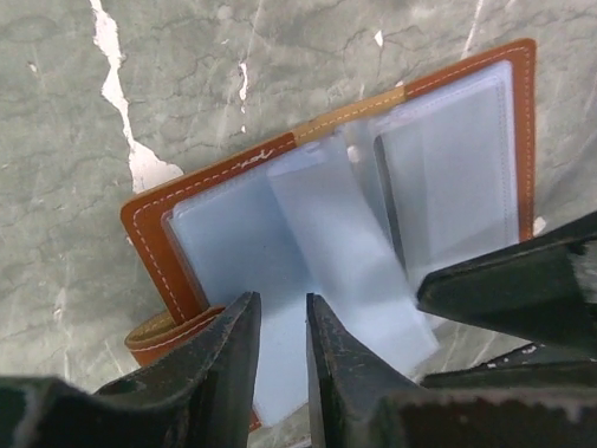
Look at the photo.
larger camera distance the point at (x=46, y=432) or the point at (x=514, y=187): the point at (x=514, y=187)
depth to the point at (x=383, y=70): 16 cm
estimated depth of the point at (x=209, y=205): 15 cm
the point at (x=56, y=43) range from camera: 12 cm
